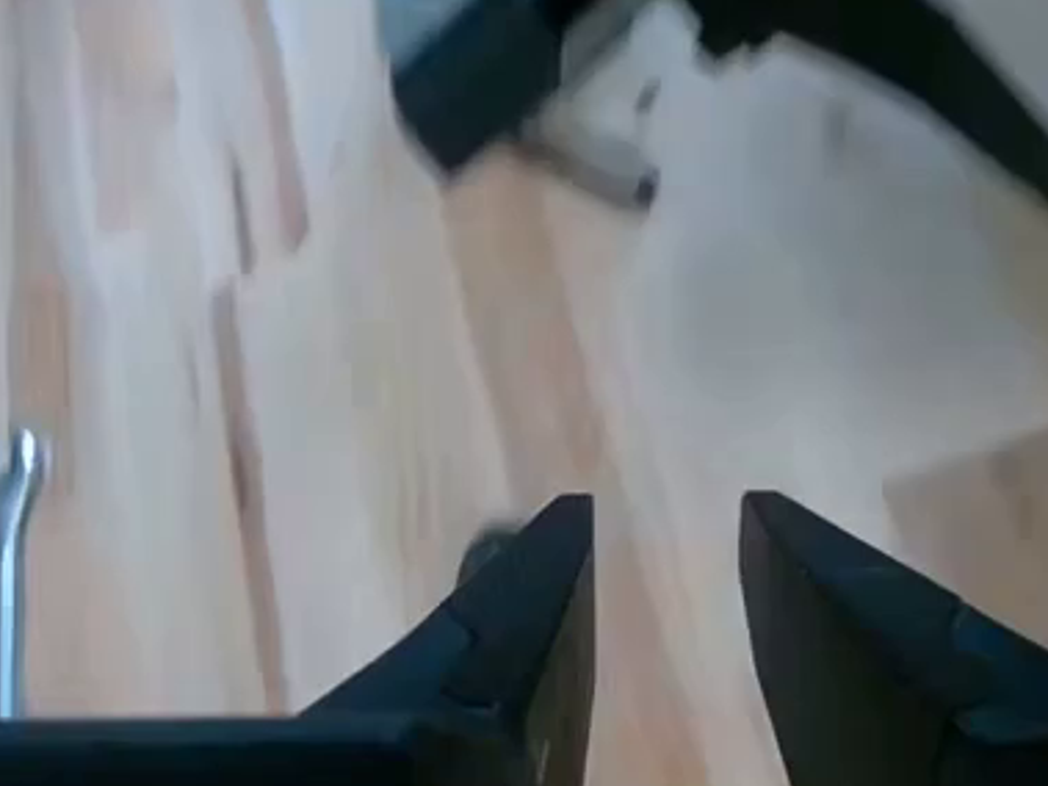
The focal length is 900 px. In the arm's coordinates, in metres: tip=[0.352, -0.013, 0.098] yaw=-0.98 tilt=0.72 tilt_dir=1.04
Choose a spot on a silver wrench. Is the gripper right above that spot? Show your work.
Silver wrench: pixel (9, 471)
Where the gripper would land: (805, 575)
Offset right in the image ≈ -0.263 m
Offset up in the image ≈ 0.039 m
Image right, in the arm's axes = (cos(yaw), sin(yaw)) = (cos(-0.98), sin(-0.98)) = (0.557, -0.830)
Image up, in the arm's axes = (-sin(yaw), cos(yaw)) = (0.830, 0.557)
Move = offset right * image right + offset up * image up = -0.263 * (0.557, -0.830) + 0.039 * (0.830, 0.557) = (-0.114, 0.240) m
New position = tip + move = (0.352, -0.013) + (-0.114, 0.240) = (0.238, 0.227) m
Distance to move = sqrt((-0.114)^2 + 0.240^2) = 0.266 m
Lined up (within 0.02 m)? 0.266 >= 0.02, so no
